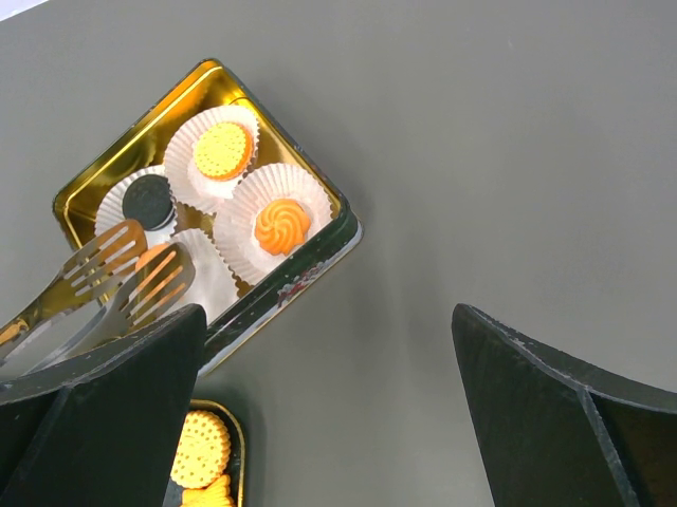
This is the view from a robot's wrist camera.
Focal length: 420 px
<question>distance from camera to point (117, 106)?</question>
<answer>394 mm</answer>
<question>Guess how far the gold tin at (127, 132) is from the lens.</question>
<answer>310 mm</answer>
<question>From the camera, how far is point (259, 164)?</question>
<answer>324 mm</answer>
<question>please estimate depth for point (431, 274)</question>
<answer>277 mm</answer>
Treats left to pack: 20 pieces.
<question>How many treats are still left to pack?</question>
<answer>There are 20 pieces left to pack.</answer>
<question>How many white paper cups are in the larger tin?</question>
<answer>There are four white paper cups.</answer>
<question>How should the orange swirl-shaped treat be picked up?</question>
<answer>Gently, with a light grip.</answer>
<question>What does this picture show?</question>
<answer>A gold-lined tin holding treats in white paper cups sits on a grey surface, with metal tongs reaching over it and part of a smaller container below.</answer>
